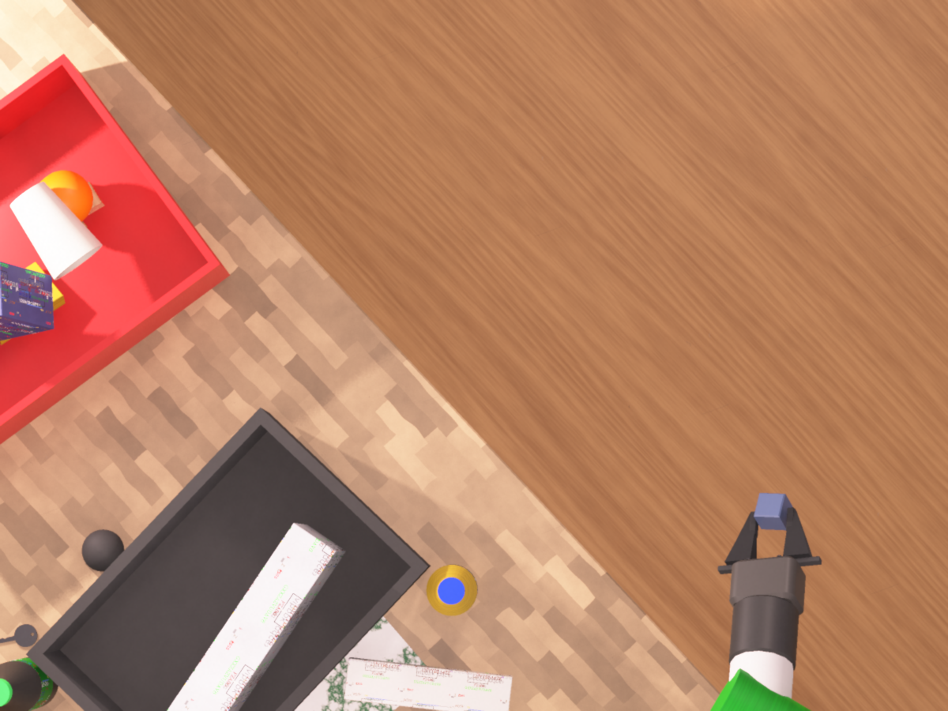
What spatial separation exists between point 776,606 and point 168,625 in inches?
29.42

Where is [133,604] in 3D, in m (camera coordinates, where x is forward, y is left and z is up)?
(3.072, 0.395, -0.290)

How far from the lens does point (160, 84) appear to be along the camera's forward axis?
3.898m

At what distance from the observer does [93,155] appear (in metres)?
3.111

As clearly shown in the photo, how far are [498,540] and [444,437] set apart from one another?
13.6 cm

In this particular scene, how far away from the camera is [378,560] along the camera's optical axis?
10.085ft

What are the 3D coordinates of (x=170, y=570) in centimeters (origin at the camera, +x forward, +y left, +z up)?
(307.5, 35.3, -25.0)

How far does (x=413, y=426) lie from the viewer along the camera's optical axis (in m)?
3.088

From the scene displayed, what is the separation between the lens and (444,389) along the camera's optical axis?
12.671ft

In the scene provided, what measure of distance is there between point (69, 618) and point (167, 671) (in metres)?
0.164

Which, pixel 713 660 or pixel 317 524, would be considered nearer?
pixel 317 524

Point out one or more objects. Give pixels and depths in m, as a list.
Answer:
- box (426, 686): 3.028 m
- bottle (452, 590): 2.942 m

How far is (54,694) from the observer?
3054 mm

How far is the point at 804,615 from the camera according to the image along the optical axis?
3.834 meters

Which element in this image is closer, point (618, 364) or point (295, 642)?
point (295, 642)

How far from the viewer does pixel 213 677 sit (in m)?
2.863

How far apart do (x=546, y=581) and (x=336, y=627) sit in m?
0.250
